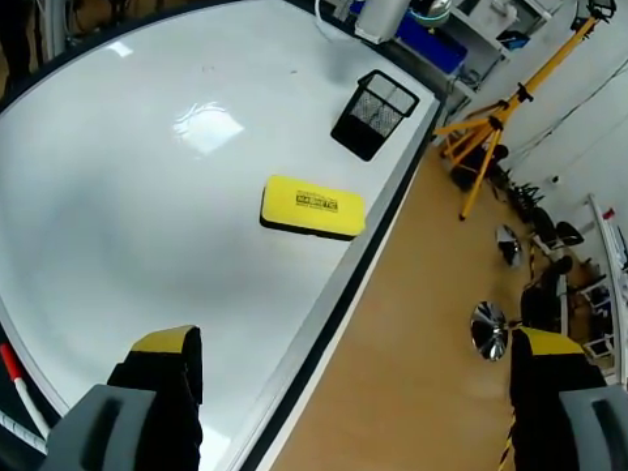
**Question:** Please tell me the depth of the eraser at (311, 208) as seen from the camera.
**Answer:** around 0.279 m

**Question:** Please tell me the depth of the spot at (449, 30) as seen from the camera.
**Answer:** around 1.512 m

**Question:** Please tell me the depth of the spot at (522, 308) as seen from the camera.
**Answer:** around 1.048 m

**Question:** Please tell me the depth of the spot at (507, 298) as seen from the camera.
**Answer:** around 1.493 m

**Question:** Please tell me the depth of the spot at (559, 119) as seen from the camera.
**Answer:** around 1.482 m

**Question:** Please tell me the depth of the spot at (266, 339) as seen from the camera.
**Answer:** around 0.233 m

